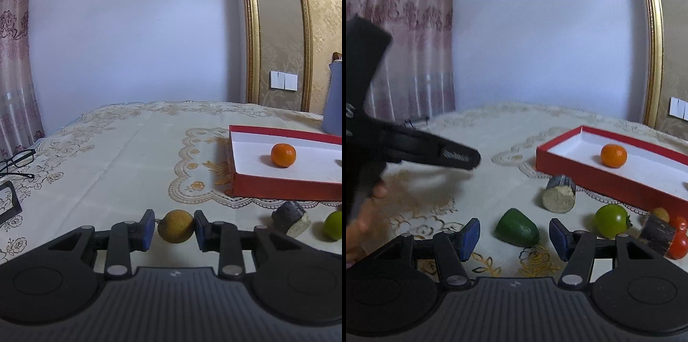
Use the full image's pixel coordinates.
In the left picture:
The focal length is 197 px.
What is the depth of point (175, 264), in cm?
16.3
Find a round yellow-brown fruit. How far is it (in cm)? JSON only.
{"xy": [176, 226], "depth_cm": 12.8}
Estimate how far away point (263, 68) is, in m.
0.819
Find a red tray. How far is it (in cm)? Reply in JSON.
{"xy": [299, 188], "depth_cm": 21.2}
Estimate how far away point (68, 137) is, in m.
0.462
